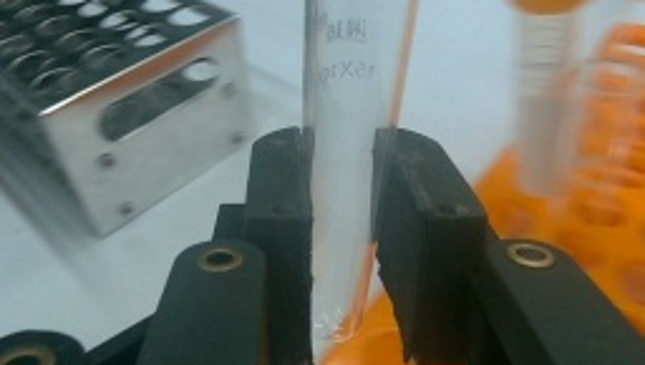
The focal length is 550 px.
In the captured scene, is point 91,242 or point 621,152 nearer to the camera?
point 621,152

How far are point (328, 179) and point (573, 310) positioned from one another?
39 mm

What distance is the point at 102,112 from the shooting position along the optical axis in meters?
0.23

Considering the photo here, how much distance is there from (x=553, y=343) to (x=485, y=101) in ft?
0.90

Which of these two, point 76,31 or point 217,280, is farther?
point 76,31

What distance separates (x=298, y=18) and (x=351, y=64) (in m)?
0.35

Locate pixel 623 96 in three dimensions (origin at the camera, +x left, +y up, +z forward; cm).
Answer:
(-12.5, 3.6, 23.1)

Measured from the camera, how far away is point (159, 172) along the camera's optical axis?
0.27 m

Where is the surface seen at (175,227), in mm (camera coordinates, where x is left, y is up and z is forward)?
(71, -22, 261)

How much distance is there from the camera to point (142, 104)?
0.25 meters

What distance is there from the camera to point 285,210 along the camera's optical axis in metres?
0.08

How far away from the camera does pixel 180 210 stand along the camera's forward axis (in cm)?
26.9

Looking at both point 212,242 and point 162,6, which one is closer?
point 212,242

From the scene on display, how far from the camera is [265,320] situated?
65 mm

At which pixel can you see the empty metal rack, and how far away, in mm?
(59, 41), 248 mm

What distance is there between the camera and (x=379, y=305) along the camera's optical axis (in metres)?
0.17

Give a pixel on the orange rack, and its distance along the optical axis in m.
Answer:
(638, 283), 0.168 m

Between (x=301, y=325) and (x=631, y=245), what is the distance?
0.14 m

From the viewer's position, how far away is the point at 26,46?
249 millimetres
